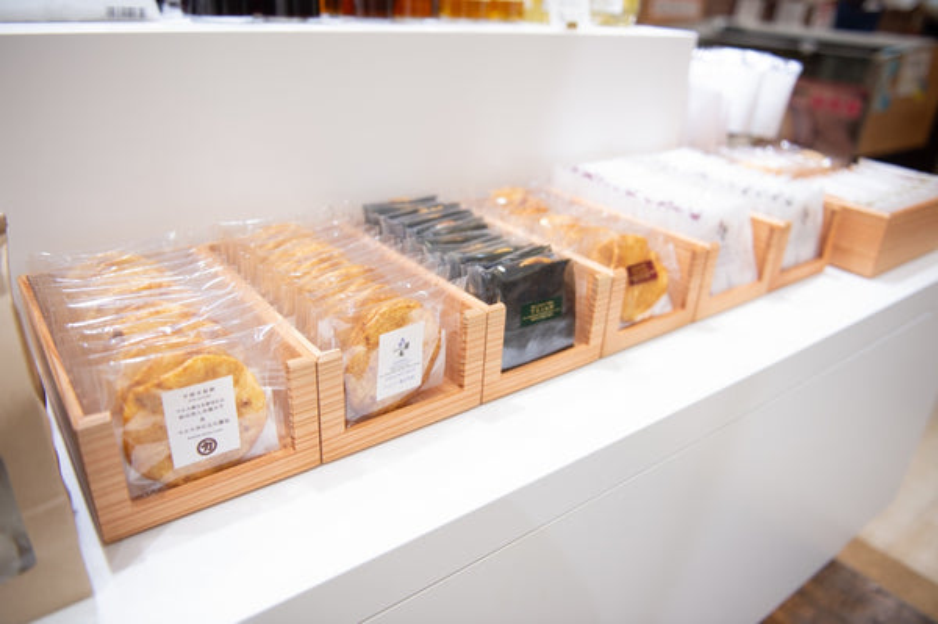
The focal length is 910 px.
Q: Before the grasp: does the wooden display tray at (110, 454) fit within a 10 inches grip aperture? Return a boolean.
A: true
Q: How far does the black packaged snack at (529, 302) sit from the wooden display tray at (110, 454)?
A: 14.0 inches
